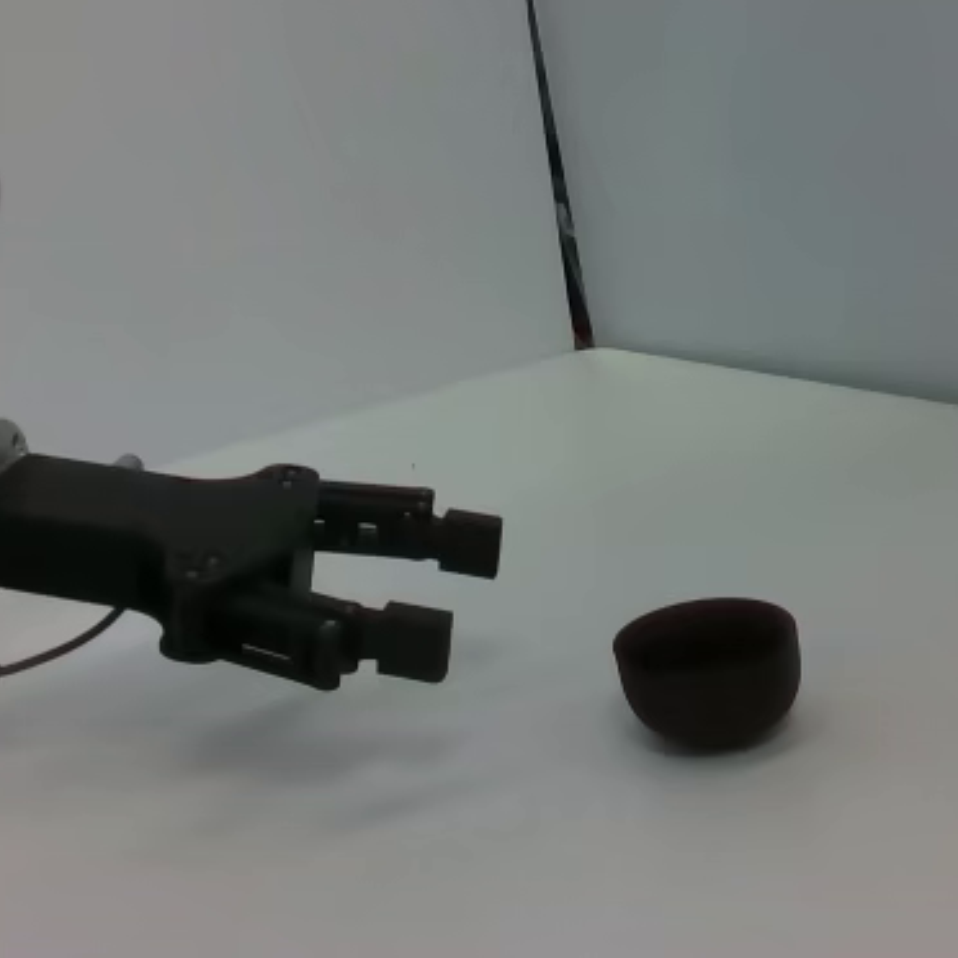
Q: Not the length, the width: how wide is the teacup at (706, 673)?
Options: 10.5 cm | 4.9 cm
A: 4.9 cm
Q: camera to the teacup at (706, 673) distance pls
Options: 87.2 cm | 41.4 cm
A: 41.4 cm
